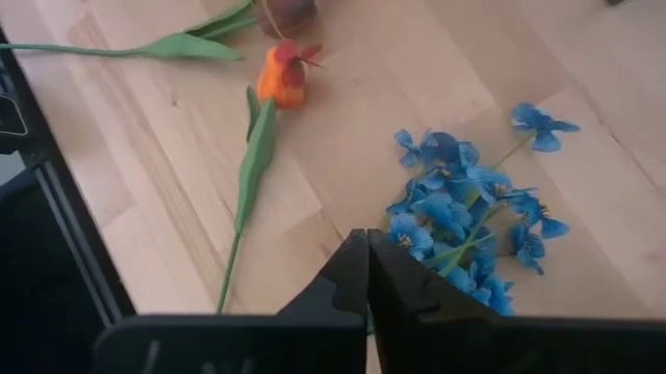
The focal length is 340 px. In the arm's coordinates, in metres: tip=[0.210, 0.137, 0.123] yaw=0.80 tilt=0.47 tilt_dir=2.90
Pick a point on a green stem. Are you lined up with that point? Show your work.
Green stem: at (236, 237)
Where the gripper would land: (393, 220)
Gap right in the image: about -0.120 m
Gap up in the image: about -0.016 m
Image right, in the arm's axes = (cos(yaw), sin(yaw)) = (cos(0.80), sin(0.80)) = (0.697, 0.717)
Image up, in the arm's axes = (-sin(yaw), cos(yaw)) = (-0.717, 0.697)
Move = gap right * image right + gap up * image up = -0.120 * (0.697, 0.717) + (-0.016) * (-0.717, 0.697) = (-0.072, -0.097) m
Goal = tip + move = (0.210, 0.137) + (-0.072, -0.097) = (0.138, 0.040) m
Distance to move = sqrt((-0.072)^2 + (-0.097)^2) = 0.121 m
Lined up (within 0.02 m)? 0.121 >= 0.02, so no
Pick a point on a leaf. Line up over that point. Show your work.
Leaf: at (257, 157)
Where the gripper would land: (393, 220)
Gap right in the image: about -0.097 m
Gap up in the image: about 0.044 m
Image right, in the arm's axes = (cos(yaw), sin(yaw)) = (cos(0.80), sin(0.80)) = (0.697, 0.717)
Image up, in the arm's axes = (-sin(yaw), cos(yaw)) = (-0.717, 0.697)
Move = gap right * image right + gap up * image up = -0.097 * (0.697, 0.717) + 0.044 * (-0.717, 0.697) = (-0.099, -0.039) m
Goal = tip + move = (0.210, 0.137) + (-0.099, -0.039) = (0.111, 0.098) m
Distance to move = sqrt((-0.099)^2 + (-0.039)^2) = 0.106 m
Lined up already (within 0.02 m)? 0.106 >= 0.02, so no
